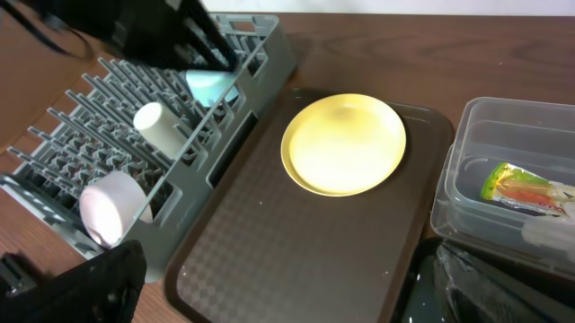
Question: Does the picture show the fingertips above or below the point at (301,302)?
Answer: above

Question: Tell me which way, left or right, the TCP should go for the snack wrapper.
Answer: right

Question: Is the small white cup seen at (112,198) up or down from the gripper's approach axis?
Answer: down

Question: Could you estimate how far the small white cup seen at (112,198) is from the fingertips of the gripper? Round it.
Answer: 0.38 meters

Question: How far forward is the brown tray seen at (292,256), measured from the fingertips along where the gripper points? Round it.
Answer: 0.23 meters

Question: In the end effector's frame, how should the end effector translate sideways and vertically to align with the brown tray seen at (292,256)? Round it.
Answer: 0.01 meters to the right, 0.21 meters down

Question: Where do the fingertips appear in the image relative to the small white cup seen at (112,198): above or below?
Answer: below

